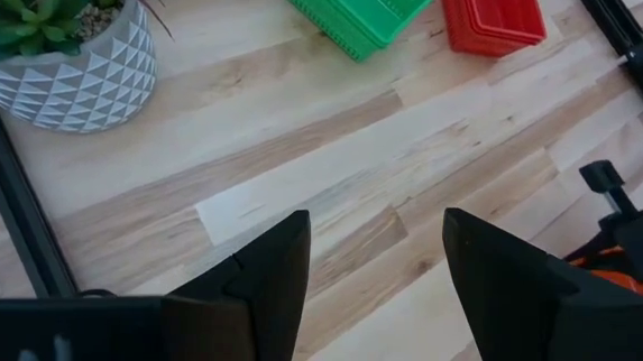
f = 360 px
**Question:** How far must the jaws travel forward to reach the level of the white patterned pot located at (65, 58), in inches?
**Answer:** The fingertips would draw level with the white patterned pot located at (65, 58) after a forward move of 5.6 inches.

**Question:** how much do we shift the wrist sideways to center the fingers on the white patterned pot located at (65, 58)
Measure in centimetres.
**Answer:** The lateral move that lines the hand up with the white patterned pot located at (65, 58) is 18.9 centimetres left.

